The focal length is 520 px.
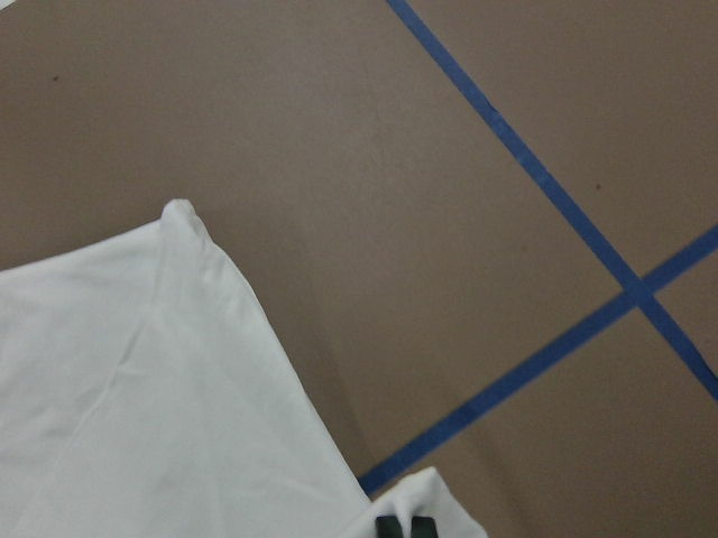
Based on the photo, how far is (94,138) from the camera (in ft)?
1.101

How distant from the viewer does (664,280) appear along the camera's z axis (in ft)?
0.898

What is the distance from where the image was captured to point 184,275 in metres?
0.299

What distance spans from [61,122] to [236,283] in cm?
17.2

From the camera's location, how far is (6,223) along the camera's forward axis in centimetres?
32.7

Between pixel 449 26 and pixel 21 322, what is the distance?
31.7 centimetres

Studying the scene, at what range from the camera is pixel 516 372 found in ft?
0.887

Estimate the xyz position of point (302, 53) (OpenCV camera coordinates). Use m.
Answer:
(-0.037, -0.138, 0.334)

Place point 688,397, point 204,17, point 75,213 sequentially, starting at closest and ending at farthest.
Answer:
point 688,397, point 75,213, point 204,17

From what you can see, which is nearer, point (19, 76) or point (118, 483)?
point (118, 483)

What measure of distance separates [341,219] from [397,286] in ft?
0.171

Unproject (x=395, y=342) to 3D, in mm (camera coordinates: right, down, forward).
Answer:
(19, 41, 281)

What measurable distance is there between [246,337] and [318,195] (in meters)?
0.093

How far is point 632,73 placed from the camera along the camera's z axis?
1.002ft

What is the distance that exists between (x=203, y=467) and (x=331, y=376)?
82 millimetres

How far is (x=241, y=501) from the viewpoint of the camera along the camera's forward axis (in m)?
0.265

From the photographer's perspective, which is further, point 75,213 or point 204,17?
point 204,17

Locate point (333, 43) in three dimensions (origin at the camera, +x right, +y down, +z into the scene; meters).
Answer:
(-0.017, -0.144, 0.334)

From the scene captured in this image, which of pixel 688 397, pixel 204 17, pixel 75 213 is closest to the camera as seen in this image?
pixel 688 397

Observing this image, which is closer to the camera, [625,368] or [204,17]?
[625,368]

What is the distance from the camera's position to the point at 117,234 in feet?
1.036

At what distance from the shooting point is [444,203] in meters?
0.298

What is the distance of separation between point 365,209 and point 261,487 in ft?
0.526
